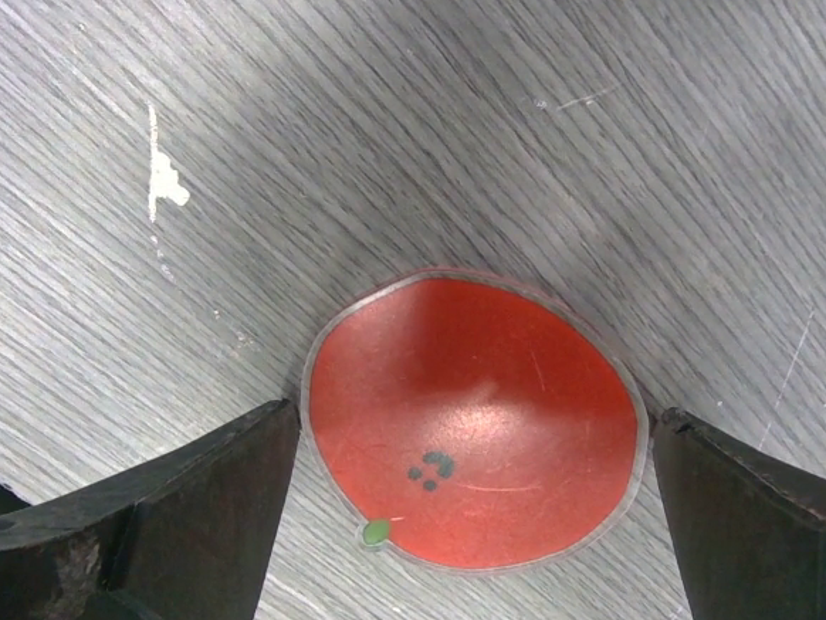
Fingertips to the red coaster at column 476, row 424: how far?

Distance is 0.3 cm.

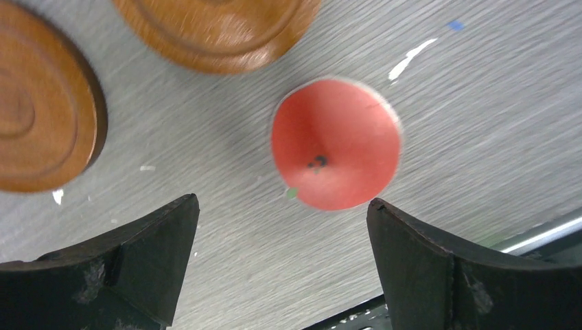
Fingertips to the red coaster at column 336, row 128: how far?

Distance is 6.0 cm.

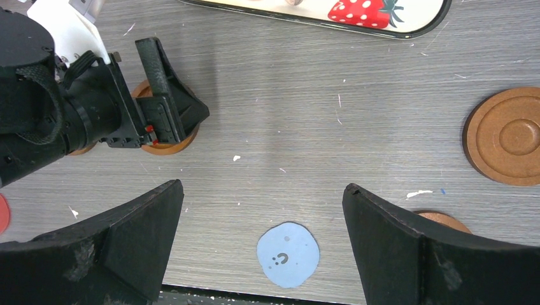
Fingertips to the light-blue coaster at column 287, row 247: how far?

Distance is 24.4 cm.

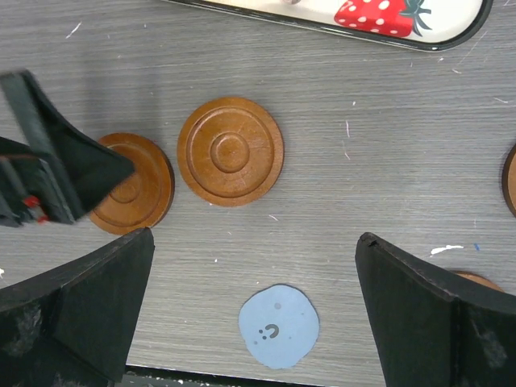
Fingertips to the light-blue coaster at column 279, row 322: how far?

Distance is 24.1 cm.

